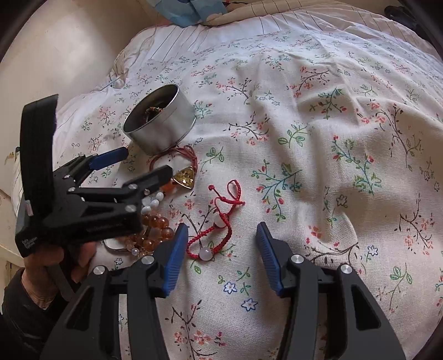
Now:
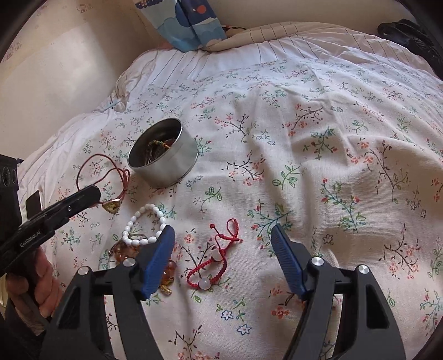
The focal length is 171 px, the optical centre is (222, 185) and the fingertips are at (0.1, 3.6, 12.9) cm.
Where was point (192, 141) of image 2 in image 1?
[190, 104]
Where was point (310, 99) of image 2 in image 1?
[316, 63]
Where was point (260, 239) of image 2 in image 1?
[266, 202]
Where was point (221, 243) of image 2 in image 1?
[222, 207]
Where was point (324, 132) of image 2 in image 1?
[331, 92]
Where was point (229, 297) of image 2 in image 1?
[232, 266]
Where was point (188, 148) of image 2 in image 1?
[185, 110]
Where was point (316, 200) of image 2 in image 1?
[327, 158]
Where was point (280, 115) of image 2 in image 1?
[285, 77]
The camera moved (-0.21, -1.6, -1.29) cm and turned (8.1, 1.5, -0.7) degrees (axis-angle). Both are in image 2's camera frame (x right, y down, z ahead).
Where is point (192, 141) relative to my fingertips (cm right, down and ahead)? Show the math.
In image 1: (190, 104)
Lens distortion: too large to triangulate
Depth by eye ≈ 22.7 cm
Right of the camera ≈ -4.2 cm
Down from the camera ≈ -6.2 cm
From the fingertips = (right, down, depth) − fingertips = (-4.2, -6.2, 22.7) − (0.1, 3.6, 12.9) = (-4.3, -9.8, 9.8) cm
Would closing now pinch that exact spot? no
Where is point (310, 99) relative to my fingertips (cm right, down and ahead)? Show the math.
In image 1: (316, 63)
Lens distortion: too large to triangulate
Depth by eye ≈ 19.1 cm
Right of the camera ≈ 12.2 cm
Down from the camera ≈ -11.9 cm
From the fingertips = (right, down, depth) − fingertips = (12.2, -11.9, 19.1) − (0.1, 3.6, 12.9) = (12.1, -15.5, 6.2) cm
Would closing now pinch that exact spot? no
